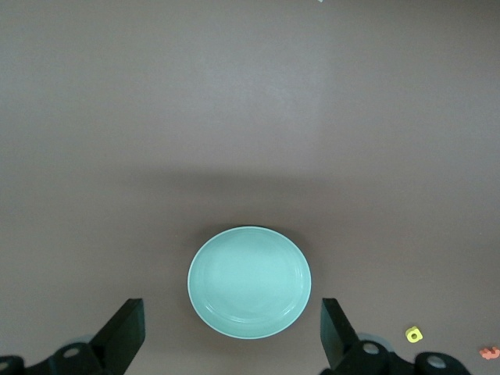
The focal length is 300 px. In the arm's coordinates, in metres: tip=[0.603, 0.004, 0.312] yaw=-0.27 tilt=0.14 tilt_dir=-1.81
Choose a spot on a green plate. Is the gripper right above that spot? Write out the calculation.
Green plate: pixel (248, 282)
Going straight down, the gripper lands at: (244, 183)
Offset right in the image ~ 0.003 m
Offset up in the image ~ -0.167 m
Image right, in the arm's axes = (cos(yaw), sin(yaw)) = (cos(-0.27), sin(-0.27)) = (0.964, -0.267)
Image up, in the arm's axes = (-sin(yaw), cos(yaw)) = (0.267, 0.964)
Move = offset right * image right + offset up * image up = 0.003 * (0.964, -0.267) + (-0.167) * (0.267, 0.964) = (-0.042, -0.162) m
New position = tip + move = (0.603, 0.004) + (-0.042, -0.162) = (0.561, -0.158) m
Distance to move = sqrt((-0.042)**2 + (-0.162)**2) = 0.167 m
Lined up (within 0.02 m)? 0.167 >= 0.02, so no
